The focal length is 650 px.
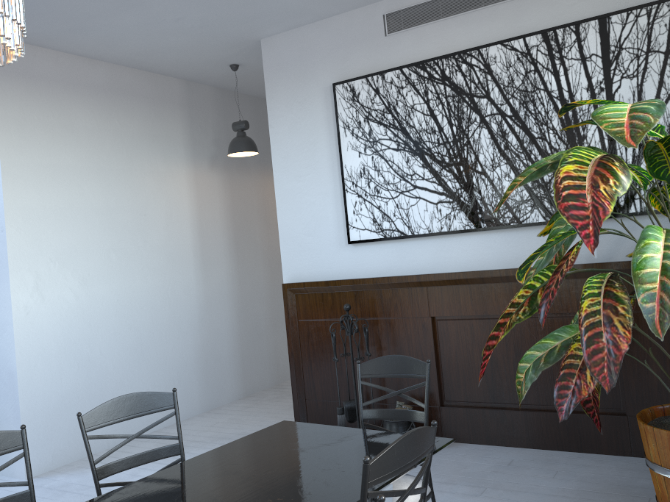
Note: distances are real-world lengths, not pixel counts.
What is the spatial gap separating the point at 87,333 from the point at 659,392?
424cm

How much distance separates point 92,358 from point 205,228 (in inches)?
70.5

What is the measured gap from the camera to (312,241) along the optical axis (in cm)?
533

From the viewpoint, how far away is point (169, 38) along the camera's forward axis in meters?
5.27

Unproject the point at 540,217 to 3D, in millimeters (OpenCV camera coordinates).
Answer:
(1361, -225, 4312)

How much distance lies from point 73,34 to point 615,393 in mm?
4660

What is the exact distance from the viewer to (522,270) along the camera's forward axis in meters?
3.00

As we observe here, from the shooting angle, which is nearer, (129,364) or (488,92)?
(488,92)

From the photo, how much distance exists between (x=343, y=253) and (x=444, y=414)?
1435 mm

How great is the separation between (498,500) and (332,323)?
1724 mm

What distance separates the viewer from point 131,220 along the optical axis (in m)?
5.84

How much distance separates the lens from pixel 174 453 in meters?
2.76

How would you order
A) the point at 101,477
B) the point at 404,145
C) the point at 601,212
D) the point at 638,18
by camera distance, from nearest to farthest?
the point at 601,212 → the point at 101,477 → the point at 638,18 → the point at 404,145

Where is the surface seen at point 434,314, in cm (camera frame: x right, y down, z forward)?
(72, 46, 476)

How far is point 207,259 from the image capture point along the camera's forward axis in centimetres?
661

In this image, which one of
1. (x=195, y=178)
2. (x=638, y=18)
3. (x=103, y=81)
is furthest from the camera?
(x=195, y=178)

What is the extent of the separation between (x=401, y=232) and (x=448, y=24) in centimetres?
154

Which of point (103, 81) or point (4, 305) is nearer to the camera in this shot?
point (4, 305)

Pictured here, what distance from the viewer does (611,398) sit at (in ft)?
13.7

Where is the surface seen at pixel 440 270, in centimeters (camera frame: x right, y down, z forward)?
(77, 14, 475)

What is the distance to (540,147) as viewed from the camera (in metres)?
4.28

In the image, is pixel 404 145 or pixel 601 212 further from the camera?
pixel 404 145

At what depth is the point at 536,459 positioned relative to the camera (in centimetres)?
422
